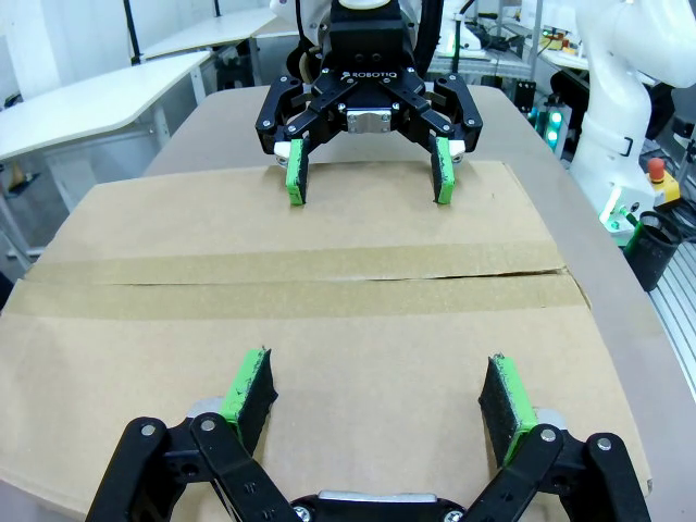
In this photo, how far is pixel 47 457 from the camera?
4.66 inches

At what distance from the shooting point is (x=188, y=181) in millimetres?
278

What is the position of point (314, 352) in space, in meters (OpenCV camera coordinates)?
(-0.014, 0.036, 0.162)

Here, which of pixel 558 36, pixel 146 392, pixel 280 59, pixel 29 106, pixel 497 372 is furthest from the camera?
pixel 280 59

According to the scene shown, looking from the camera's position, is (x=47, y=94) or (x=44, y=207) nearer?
(x=47, y=94)

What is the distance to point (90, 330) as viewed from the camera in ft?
0.568

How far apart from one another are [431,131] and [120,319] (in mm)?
219

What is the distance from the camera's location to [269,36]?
129.3 centimetres

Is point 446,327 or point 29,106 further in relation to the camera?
point 29,106

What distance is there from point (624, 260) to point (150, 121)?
115.8 cm

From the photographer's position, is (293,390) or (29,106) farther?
(29,106)

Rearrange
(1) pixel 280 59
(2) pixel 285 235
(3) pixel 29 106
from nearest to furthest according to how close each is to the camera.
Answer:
(2) pixel 285 235 < (3) pixel 29 106 < (1) pixel 280 59

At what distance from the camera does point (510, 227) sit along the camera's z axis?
0.222m

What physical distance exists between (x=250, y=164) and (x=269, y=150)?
26.5 cm

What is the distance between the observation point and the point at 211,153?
0.531 meters

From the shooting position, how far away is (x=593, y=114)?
0.501 meters

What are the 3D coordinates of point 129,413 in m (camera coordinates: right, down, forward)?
(-0.091, 0.061, 0.140)

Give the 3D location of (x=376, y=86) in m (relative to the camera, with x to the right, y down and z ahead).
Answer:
(0.020, -0.128, 0.261)

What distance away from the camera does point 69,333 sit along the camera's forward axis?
17.1 cm

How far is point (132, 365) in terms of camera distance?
15.8cm

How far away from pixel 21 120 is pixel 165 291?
53.26 inches

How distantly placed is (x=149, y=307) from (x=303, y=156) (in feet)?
0.429

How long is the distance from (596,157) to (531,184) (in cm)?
19.9
